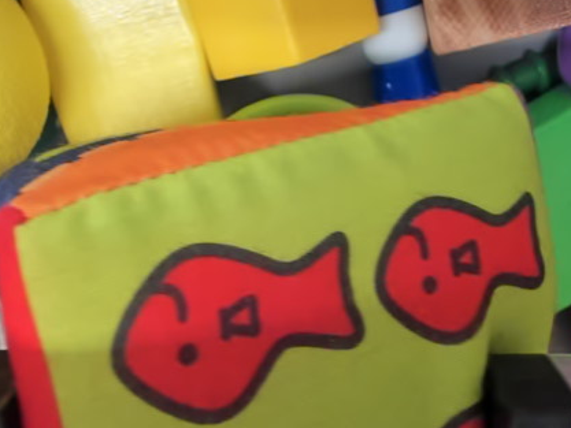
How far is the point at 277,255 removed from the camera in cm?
8.6

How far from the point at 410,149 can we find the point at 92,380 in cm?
4.9

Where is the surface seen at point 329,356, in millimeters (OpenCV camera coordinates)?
(6, 18, 90)

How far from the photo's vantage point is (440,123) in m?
0.094

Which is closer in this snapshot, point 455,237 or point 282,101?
point 455,237

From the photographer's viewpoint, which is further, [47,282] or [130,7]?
[130,7]

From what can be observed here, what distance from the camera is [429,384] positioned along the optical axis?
9.6 centimetres

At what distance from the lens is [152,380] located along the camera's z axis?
82mm

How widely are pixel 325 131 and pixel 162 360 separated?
35 mm

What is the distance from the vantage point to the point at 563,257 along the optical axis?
171 millimetres

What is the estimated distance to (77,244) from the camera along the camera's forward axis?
80mm

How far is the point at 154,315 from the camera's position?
81mm

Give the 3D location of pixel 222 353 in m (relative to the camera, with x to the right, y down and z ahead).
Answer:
(-0.008, 0.017, 0.085)

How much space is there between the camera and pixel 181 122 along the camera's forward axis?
6.78 inches

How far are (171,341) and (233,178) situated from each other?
21mm

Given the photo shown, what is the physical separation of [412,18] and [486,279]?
0.090 meters

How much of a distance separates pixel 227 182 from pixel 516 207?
1.68 inches

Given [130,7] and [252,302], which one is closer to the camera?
[252,302]

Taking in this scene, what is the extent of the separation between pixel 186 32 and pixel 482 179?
0.307 feet

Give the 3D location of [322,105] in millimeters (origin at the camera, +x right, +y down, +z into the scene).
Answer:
(8, -25, 157)

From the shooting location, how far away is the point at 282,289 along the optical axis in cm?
8.6
